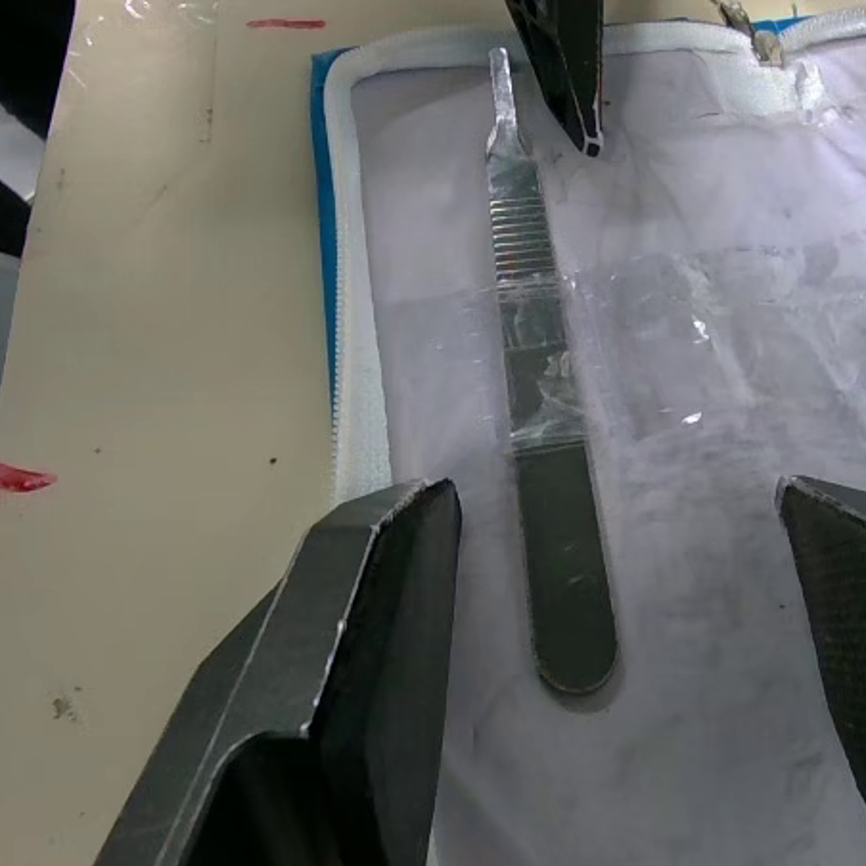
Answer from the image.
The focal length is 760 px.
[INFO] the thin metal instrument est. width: 0.010 metres
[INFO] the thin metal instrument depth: 0.104 metres
